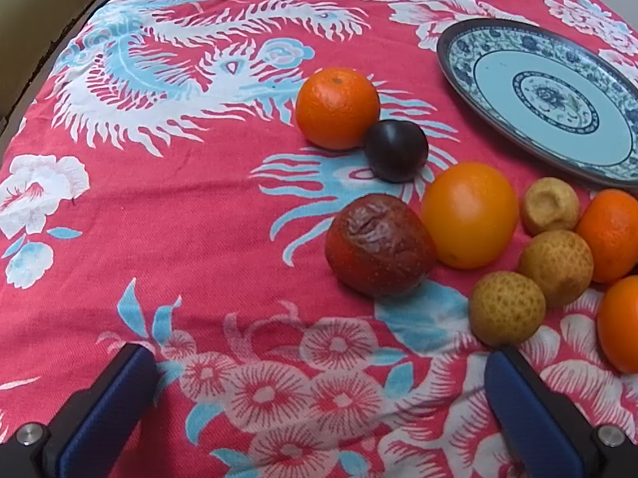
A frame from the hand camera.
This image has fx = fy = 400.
teleop here, will the smaller orange at 337,102 fit between the pads at 2 centimeters open?
Answer: no
What would you say the width of the wrinkled dark red fruit at 380,250 is (centimetres)? Tell me briefly.
Answer: Best guess: 3.0 centimeters.
how far apart the wrinkled dark red fruit at 380,250 and the tangerine at 614,224
(in centimetres) Tell me briefly.
Answer: About 8.3 centimeters.
Give me the range from the camera to the wrinkled dark red fruit at 380,250. (in centimetres) Tell me briefly.
Answer: 10.8 centimeters, roughly.
